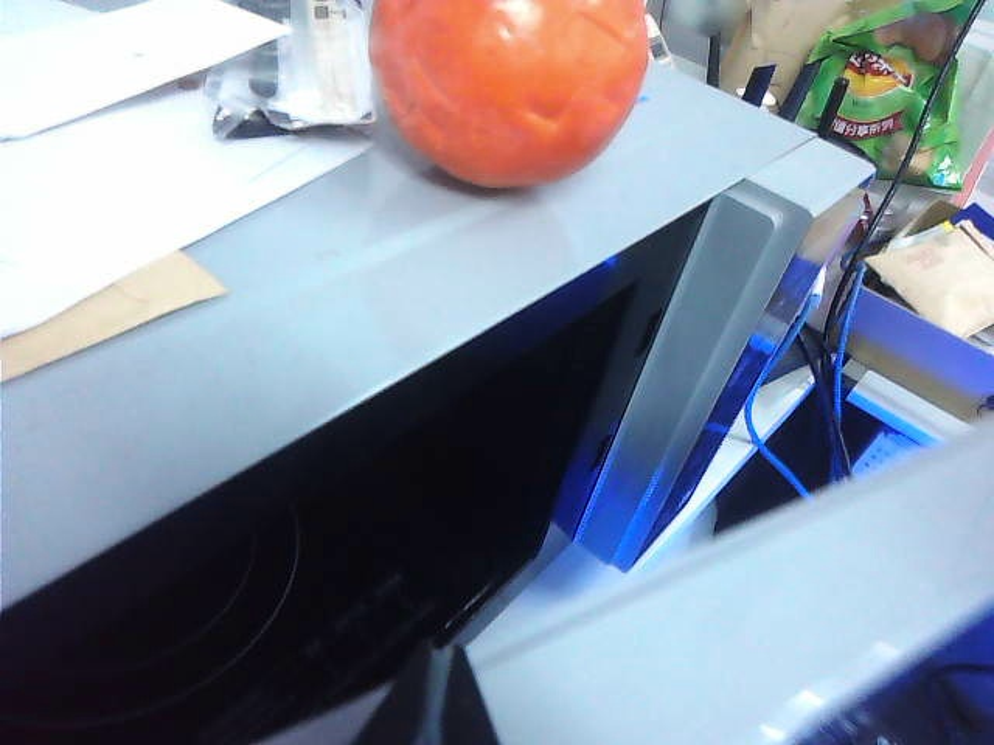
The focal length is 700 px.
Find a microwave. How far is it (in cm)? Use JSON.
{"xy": [295, 481], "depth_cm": 14.3}
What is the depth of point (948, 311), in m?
0.613
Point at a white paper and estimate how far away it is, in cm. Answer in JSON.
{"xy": [64, 70], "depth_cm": 20.8}
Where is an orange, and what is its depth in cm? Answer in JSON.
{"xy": [508, 92], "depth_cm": 17.1}
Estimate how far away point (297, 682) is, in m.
0.303
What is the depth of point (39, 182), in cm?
17.2
